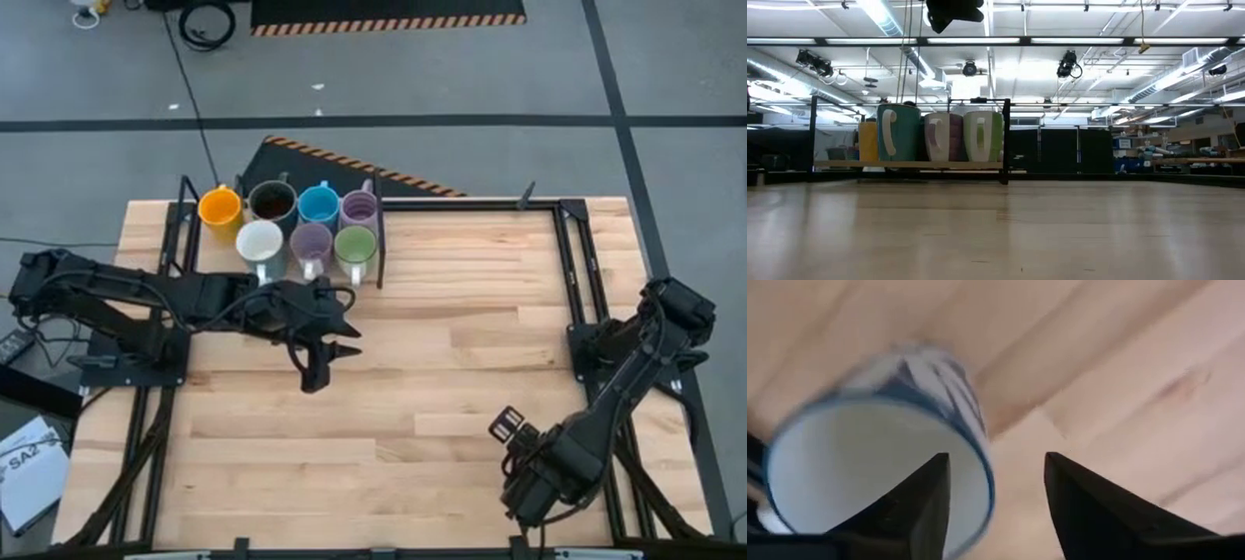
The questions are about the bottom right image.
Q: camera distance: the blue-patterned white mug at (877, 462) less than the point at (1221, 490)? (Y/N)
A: Y.
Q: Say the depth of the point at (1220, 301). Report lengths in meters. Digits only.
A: 0.197
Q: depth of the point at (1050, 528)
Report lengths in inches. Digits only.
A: 11.1
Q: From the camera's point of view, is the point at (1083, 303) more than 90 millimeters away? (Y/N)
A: Y.
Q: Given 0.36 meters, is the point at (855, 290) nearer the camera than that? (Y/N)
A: Y.
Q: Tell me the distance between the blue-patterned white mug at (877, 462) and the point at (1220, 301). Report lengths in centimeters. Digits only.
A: 21.0
